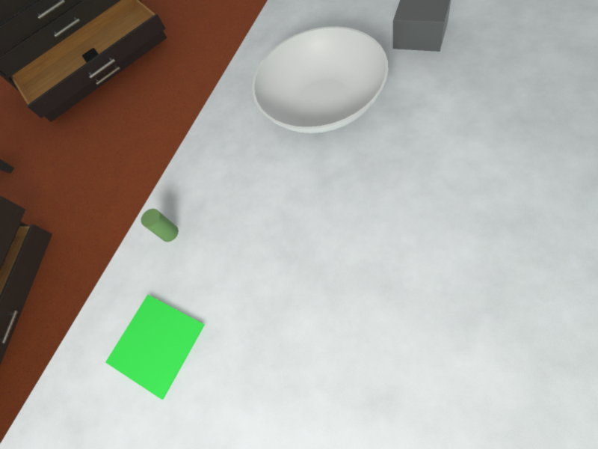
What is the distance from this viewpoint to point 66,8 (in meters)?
1.737

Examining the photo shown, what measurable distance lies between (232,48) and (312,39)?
4.793 ft

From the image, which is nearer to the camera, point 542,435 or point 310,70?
point 542,435

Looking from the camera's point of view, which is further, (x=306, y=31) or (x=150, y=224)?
(x=306, y=31)

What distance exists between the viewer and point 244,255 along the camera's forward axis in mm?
429

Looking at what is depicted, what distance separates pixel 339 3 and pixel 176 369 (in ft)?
1.834

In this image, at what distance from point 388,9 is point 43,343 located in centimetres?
147.6

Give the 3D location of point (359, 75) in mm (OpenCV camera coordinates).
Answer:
(80, -195, 496)

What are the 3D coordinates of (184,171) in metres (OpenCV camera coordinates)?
(-0.152, -0.070, 0.502)

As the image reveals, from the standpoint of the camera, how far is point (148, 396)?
0.383 m

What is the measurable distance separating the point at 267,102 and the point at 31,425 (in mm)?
449

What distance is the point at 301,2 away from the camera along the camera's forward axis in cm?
60.4

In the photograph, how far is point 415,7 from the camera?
482mm

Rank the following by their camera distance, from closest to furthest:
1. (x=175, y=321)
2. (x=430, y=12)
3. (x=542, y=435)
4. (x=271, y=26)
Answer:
(x=542, y=435)
(x=175, y=321)
(x=430, y=12)
(x=271, y=26)

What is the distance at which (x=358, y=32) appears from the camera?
18.97 inches

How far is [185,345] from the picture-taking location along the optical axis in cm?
39.3

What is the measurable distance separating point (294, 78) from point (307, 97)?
0.037m

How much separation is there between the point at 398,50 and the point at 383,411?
44.5cm

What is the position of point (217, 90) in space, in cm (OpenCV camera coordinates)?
(-12.0, -19.6, 55.7)

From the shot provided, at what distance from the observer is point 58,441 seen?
382 mm

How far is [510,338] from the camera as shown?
1.105 ft

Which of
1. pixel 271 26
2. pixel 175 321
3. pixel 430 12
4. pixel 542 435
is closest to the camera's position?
pixel 542 435

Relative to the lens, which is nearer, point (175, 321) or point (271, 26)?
point (175, 321)
